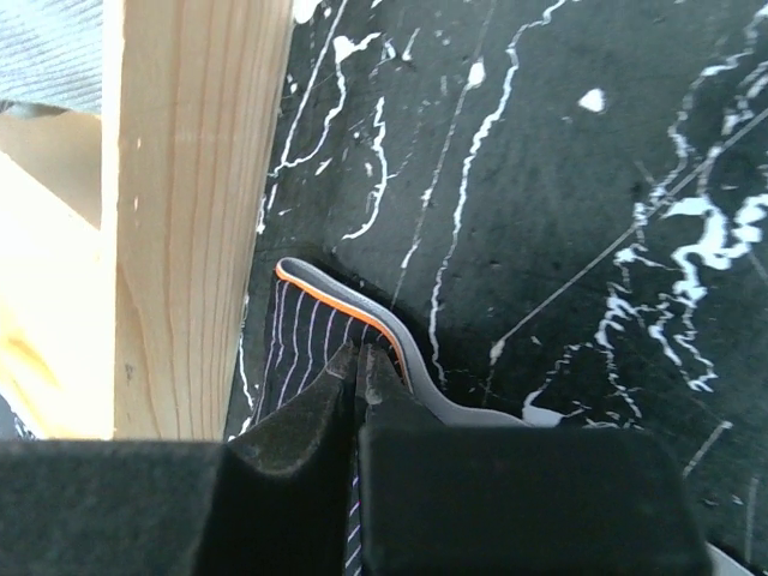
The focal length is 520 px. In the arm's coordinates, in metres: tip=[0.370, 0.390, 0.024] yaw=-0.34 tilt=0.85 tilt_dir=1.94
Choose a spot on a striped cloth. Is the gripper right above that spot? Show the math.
Striped cloth: at (16, 48)
Spot straight below the gripper: (375, 346)
Error right in the picture ≈ -0.066 m
Error up in the picture ≈ 0.082 m
Picture right, in the arm's axes = (cos(yaw), sin(yaw)) = (cos(-0.34), sin(-0.34)) = (0.943, -0.333)
Picture up, in the arm's axes = (-sin(yaw), cos(yaw)) = (0.333, 0.943)
Move = error right * picture right + error up * picture up = -0.066 * (0.943, -0.333) + 0.082 * (0.333, 0.943) = (-0.035, 0.099) m
New position = tip + move = (0.370, 0.390) + (-0.035, 0.099) = (0.335, 0.489) m
Distance to move = sqrt((-0.035)^2 + 0.099^2) = 0.105 m
Lined up (within 0.02 m)? 0.105 >= 0.02, so no
